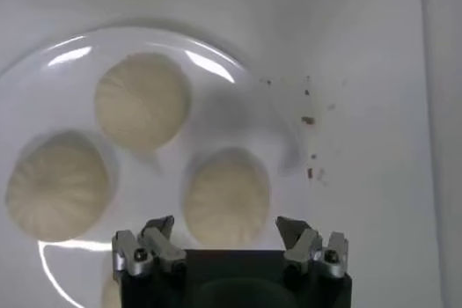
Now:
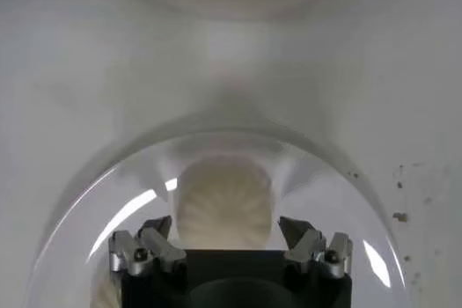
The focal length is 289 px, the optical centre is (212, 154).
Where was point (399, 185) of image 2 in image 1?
[307, 92]
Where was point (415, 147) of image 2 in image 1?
[321, 58]
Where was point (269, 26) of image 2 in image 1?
out of view
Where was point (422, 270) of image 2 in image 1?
[328, 168]
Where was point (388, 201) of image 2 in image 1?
[297, 104]
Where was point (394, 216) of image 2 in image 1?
[303, 119]
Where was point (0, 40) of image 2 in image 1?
out of view
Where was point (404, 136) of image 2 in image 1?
[310, 48]
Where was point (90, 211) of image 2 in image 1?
[5, 102]
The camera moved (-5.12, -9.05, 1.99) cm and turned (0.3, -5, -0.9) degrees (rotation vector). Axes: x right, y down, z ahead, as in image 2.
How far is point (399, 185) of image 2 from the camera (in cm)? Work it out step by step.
In image 1: (307, 92)
Lens distortion: small
With the camera's turn undone = (307, 92) rotated by (-0.3, 5, 0.9) degrees = (337, 93)
Shift in y = 93 - 185 = -92 px
Pixels from centre = 93 - 154 = -61 px
Depth = (focal length * move down - pixels from centre * move ahead) / shift = (289 * (-9.05) - (-61) * 1.99) / (-92) = (-2615.45 - (-121.39)) / (-92) = -2494.06 / (-92) = 27.1 cm
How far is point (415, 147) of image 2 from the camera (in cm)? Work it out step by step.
In image 1: (321, 58)
Lens distortion: small
With the camera's turn undone = (321, 58) rotated by (-0.3, 5, 0.9) degrees = (352, 58)
Shift in y = 58 - 147 = -89 px
Pixels from centre = 58 - 154 = -96 px
Depth = (focal length * move down - pixels from centre * move ahead) / shift = (289 * (-9.05) - (-96) * 1.99) / (-89) = (-2615.45 - (-191.04)) / (-89) = -2424.41 / (-89) = 27.2 cm
